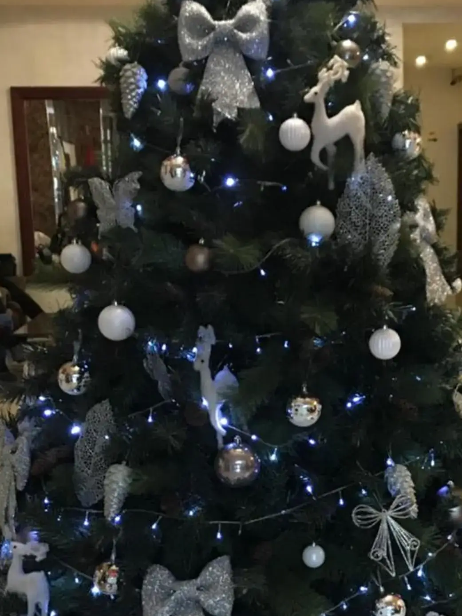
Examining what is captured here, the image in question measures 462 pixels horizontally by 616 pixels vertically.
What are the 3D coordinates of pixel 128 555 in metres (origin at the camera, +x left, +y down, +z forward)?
(0.22, 0.52, 2.20)

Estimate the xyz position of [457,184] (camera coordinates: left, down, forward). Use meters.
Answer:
(-3.05, -1.66, 14.25)

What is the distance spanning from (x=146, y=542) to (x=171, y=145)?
0.82 meters

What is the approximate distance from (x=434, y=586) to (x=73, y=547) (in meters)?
0.79

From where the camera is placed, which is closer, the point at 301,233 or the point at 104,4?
the point at 301,233

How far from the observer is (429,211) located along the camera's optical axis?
2.37 meters

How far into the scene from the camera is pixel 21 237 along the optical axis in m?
10.0

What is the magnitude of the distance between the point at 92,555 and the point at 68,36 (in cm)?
812

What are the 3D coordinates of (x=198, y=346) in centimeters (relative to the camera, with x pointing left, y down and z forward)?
(6, 8, 215)

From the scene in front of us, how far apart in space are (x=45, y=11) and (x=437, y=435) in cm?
830

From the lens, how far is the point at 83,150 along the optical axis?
8.69 meters

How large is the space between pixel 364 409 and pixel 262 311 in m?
0.30

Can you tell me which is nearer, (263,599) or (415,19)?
(263,599)

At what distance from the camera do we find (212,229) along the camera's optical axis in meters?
2.13

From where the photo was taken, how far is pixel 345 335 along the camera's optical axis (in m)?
2.13

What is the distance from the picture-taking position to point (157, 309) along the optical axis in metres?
2.19

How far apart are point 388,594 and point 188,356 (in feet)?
2.10

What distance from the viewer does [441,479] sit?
2.28 m

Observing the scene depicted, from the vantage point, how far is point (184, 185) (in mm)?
2074

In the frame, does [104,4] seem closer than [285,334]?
No

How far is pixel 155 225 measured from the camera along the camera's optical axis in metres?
2.19
